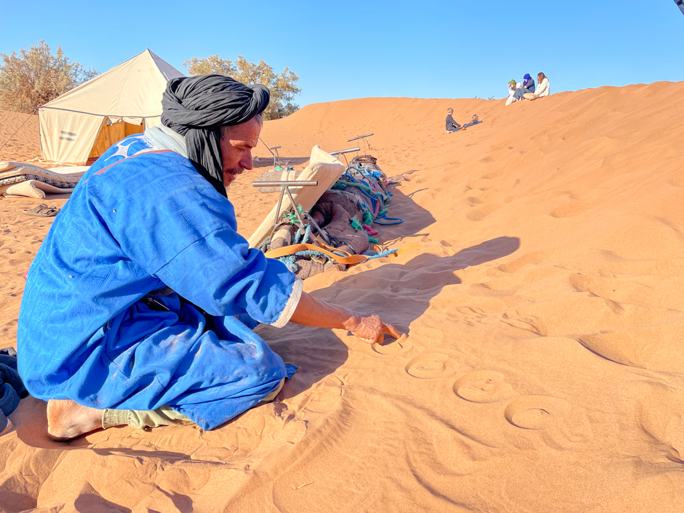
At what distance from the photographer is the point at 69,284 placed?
1474 mm

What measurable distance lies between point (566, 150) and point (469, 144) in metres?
3.98

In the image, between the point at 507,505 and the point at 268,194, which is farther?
the point at 268,194

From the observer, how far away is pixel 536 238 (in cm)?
318

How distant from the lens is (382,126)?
21641mm

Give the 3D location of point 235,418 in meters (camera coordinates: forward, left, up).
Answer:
(1.69, 0.40, -0.61)

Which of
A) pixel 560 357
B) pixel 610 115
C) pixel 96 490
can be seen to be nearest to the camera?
pixel 96 490

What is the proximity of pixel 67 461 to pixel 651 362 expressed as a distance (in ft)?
6.64

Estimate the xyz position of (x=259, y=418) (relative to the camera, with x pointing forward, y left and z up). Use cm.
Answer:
(166, 30, -59)

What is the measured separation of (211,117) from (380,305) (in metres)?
1.47

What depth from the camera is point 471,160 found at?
6.70 m

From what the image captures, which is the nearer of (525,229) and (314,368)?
(314,368)

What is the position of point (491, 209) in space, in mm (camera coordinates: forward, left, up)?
(4316, -1426, 445)

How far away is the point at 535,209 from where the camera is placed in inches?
145

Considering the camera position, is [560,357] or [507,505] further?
[560,357]

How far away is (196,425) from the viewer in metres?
1.70

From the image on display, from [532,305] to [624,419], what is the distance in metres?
0.86

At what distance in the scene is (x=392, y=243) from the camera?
4.12 m

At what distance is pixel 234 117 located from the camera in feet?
5.31

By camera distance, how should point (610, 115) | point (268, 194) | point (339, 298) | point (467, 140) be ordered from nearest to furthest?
point (339, 298)
point (610, 115)
point (268, 194)
point (467, 140)

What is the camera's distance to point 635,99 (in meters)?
5.85

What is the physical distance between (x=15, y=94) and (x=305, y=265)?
82.0ft

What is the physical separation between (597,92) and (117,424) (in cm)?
884
